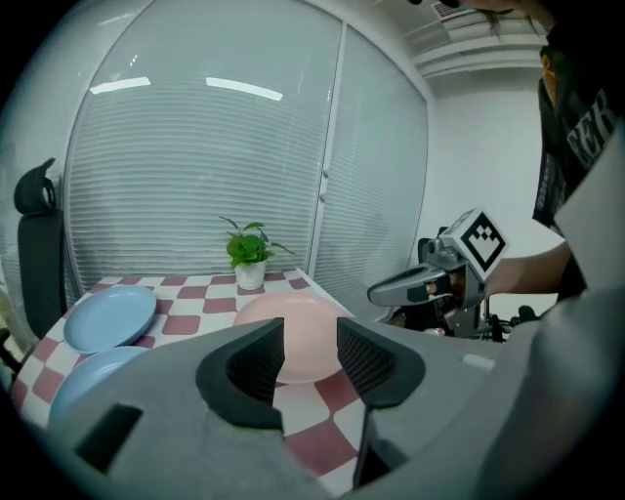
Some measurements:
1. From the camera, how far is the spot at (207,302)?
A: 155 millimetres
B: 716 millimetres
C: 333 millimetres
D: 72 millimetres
C
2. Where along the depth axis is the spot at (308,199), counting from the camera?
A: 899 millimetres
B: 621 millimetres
B
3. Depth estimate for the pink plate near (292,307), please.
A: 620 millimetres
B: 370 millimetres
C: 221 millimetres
B
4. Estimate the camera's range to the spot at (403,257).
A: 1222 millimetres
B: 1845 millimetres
A
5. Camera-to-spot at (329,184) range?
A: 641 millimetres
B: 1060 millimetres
A
